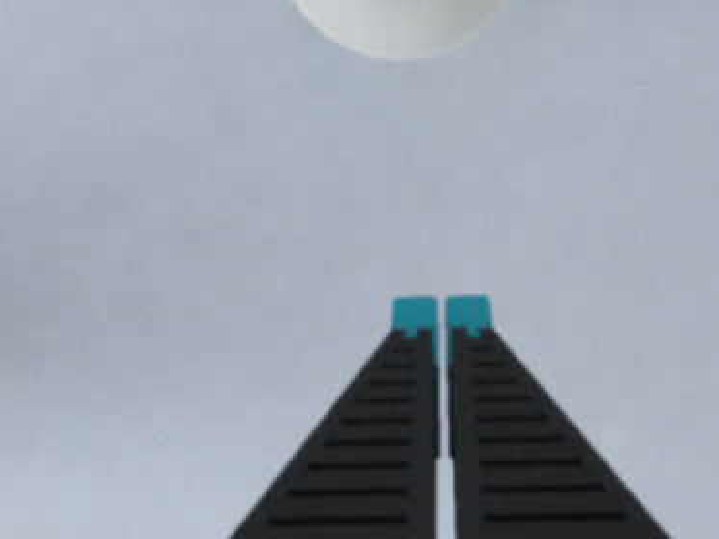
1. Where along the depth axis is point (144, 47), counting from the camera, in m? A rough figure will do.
0.26 m
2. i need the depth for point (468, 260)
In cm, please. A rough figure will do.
30 cm
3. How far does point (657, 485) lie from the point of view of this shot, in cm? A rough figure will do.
37 cm
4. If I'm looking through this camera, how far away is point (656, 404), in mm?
339 mm
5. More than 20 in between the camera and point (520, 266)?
no
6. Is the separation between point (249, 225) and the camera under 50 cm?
yes
